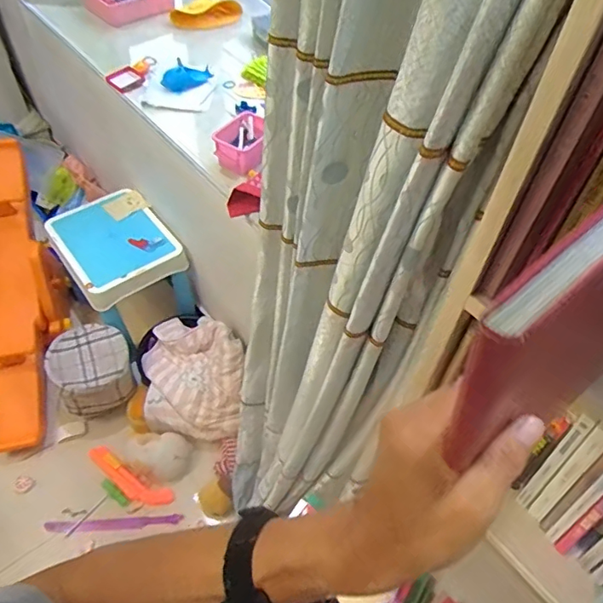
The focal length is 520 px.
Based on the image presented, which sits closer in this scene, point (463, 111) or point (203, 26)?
point (463, 111)

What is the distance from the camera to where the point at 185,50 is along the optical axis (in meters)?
2.20

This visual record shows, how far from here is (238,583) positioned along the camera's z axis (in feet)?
1.12

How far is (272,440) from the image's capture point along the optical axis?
1.30m

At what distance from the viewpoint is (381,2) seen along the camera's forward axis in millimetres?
523

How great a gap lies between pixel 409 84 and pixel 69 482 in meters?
1.92

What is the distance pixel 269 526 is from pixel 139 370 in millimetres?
1926

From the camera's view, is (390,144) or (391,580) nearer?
(391,580)

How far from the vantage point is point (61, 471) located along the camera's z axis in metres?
1.92

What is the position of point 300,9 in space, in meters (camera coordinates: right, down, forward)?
(-0.001, -0.329, 0.590)

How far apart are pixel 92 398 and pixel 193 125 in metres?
1.04

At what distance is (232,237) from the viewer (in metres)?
2.16

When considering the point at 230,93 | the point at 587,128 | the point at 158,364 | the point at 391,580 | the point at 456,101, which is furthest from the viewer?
the point at 158,364

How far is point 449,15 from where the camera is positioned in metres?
0.42

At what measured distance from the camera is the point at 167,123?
5.779ft

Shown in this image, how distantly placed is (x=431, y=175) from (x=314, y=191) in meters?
0.24

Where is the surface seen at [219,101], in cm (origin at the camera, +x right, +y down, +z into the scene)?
(-28.6, -69.6, 182.5)

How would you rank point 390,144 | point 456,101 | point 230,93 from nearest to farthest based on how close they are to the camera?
point 456,101, point 390,144, point 230,93

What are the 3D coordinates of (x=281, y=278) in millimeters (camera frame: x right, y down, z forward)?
(-36, -40, 936)

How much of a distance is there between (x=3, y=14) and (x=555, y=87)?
7.926 feet

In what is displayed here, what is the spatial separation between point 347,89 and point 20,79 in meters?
2.12

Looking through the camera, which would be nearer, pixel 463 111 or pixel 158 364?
pixel 463 111

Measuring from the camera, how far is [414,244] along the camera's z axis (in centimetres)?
56.5
